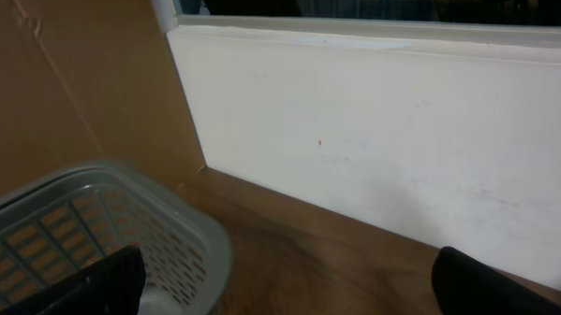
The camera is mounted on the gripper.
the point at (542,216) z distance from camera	42.5 cm
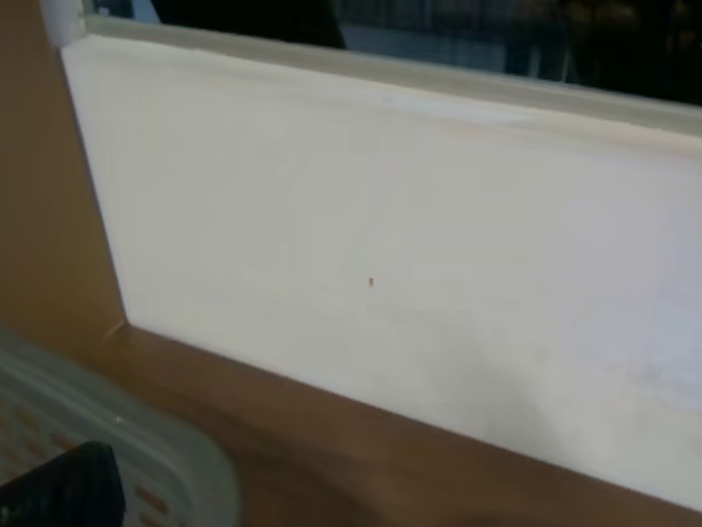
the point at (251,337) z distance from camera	77.0 cm
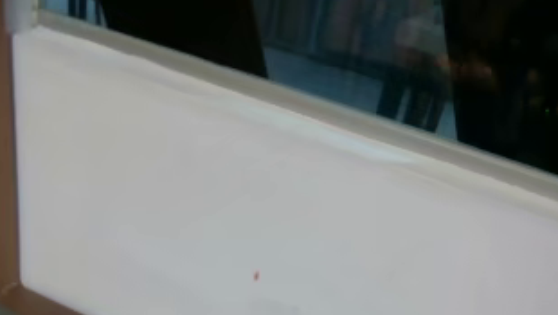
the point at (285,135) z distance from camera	60.6 cm
